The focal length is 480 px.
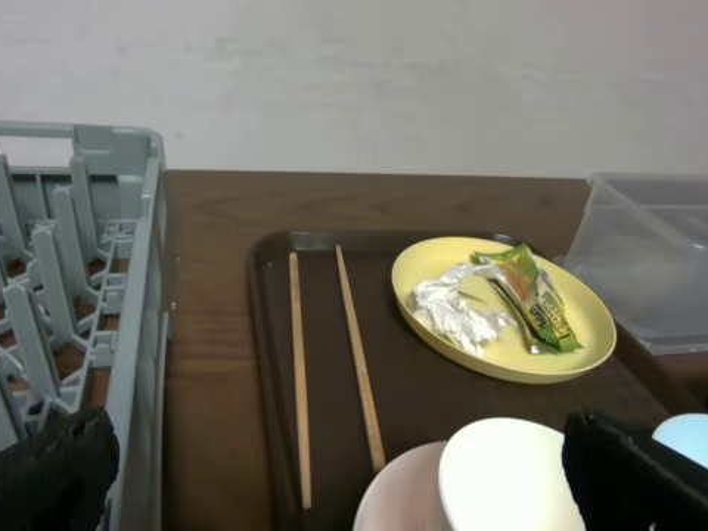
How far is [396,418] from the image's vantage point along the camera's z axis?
12.14 inches

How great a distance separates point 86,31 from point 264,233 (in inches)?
10.95

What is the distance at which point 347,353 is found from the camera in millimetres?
351

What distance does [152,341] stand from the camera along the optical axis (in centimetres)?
24.2

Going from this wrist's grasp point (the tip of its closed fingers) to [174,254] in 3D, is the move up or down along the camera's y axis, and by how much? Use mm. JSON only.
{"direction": "up", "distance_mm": 44}

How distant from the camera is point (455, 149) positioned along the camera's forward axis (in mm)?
673

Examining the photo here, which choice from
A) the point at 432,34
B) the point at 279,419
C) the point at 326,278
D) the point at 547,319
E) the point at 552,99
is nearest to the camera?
the point at 279,419

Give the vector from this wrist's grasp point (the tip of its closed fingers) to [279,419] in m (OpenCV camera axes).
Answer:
(-0.042, 0.061, 0.197)

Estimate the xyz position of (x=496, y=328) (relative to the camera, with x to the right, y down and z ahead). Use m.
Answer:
(0.110, 0.049, 0.375)

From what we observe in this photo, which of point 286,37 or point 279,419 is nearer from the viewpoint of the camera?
point 279,419

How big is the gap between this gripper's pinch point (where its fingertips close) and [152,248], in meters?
0.21

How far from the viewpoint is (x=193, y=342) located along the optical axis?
341 millimetres

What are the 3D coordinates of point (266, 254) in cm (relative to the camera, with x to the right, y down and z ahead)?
(-8.0, -1.0, 43.6)

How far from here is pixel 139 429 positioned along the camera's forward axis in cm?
18.3

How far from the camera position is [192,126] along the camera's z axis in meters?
0.56

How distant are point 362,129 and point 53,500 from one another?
1.916 ft

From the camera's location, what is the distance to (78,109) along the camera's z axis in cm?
51.5

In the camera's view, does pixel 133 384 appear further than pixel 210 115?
No

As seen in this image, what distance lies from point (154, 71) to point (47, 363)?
0.38m

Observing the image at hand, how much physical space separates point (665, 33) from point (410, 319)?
0.60 metres

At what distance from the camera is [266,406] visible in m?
0.30

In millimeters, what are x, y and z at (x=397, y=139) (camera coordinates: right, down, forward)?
(57, -168, 640)

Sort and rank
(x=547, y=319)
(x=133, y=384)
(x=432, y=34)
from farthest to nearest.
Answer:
1. (x=432, y=34)
2. (x=547, y=319)
3. (x=133, y=384)

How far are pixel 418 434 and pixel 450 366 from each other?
0.232ft

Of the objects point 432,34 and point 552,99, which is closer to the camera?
point 432,34

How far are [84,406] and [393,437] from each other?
0.595 feet

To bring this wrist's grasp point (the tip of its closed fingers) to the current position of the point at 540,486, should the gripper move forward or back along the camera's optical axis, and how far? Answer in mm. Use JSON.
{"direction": "forward", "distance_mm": 92}
